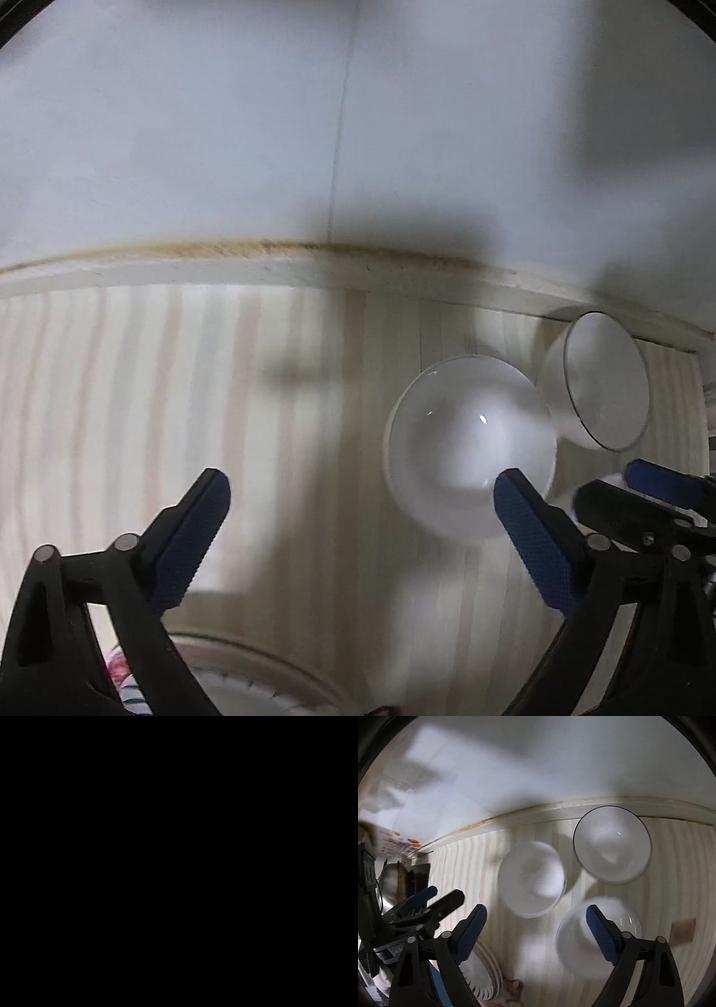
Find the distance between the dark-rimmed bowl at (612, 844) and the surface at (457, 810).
31.3 cm
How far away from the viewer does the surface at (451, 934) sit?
6.5 cm
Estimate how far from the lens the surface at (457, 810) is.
24.0 cm
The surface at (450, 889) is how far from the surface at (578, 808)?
43.5 cm
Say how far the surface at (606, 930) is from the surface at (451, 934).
9.6 cm
